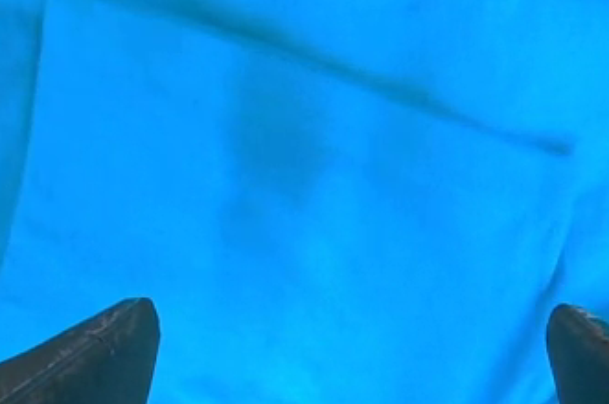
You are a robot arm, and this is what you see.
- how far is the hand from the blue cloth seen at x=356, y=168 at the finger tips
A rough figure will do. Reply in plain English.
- Straight-line range from the fingertips to the blue cloth seen at x=356, y=168: 8 cm.
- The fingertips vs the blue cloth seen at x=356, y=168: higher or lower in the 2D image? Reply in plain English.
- In the 2D image, the fingertips appear lower than the blue cloth seen at x=356, y=168.
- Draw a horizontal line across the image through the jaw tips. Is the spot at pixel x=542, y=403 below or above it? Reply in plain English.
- The spot at pixel x=542, y=403 appears below the jaw tips in the image.
